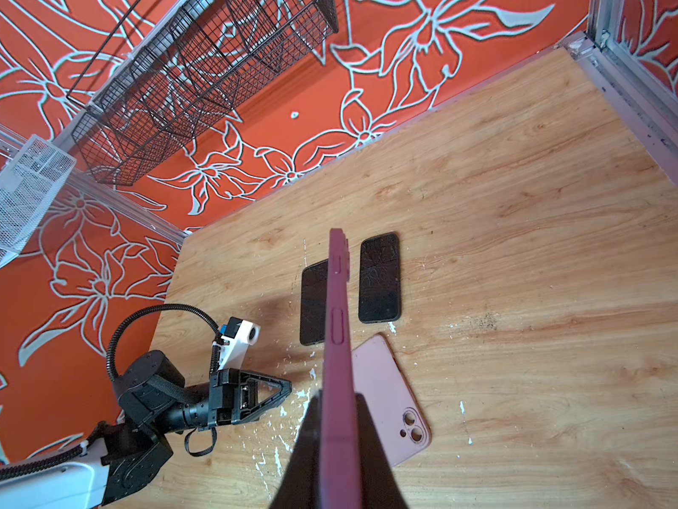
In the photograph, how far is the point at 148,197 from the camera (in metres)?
0.88

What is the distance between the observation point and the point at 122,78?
548 millimetres

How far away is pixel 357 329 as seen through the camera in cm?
48.6

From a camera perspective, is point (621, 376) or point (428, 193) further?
point (428, 193)

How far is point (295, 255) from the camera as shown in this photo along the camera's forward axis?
2.124 ft

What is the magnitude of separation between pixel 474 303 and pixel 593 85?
37.5 cm

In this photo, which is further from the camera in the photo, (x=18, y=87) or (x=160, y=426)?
(x=18, y=87)

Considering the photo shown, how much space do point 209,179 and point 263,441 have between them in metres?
0.65

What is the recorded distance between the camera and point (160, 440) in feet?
1.32

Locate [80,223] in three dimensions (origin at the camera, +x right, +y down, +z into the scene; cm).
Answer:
(-71.9, -8.1, 78.6)

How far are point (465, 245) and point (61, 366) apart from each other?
0.93m

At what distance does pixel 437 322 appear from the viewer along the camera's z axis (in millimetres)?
421

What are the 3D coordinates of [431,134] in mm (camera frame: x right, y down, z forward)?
(189, -232, 582)

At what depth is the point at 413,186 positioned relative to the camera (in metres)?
0.55

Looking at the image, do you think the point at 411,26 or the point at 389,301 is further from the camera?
the point at 411,26

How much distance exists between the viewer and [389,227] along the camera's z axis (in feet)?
1.77

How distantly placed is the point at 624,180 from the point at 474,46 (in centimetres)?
34.8

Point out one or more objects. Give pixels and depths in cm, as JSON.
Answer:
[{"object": "maroon-cased phone", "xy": [338, 299], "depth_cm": 10.6}]
